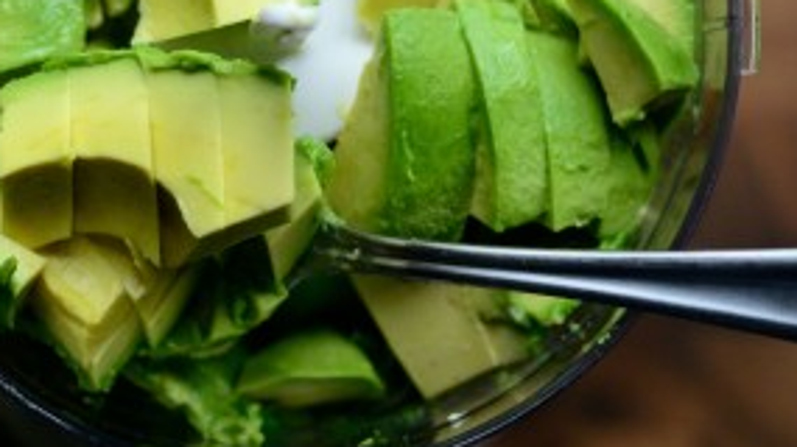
Q: what is distance of the diced avocado chunk located at 121,141 to the camera
[1] 0.13m [2] 0.32m [3] 0.20m
A: 2
Q: Depth reading at point 26,141?
[1] 0.16m [2] 0.65m [3] 0.32m
A: 3
Q: How far are the green avocado cube located at 504,115 and the diced avocado chunk located at 121,141 from each other?
[1] 0.02m [2] 0.05m [3] 0.08m [4] 0.03m
A: 2
Q: how far apart point 247,358 and point 697,141
[1] 0.02m [2] 0.04m [3] 0.07m
A: 3
Q: Estimate how far from the lens the green avocado cube located at 504,115 is.
[1] 0.03m [2] 0.33m [3] 0.15m [4] 0.07m
A: 2
Q: Depth of point 697,141 from the viewer?
[1] 2.36m [2] 1.26m [3] 0.36m [4] 0.67m
A: 3
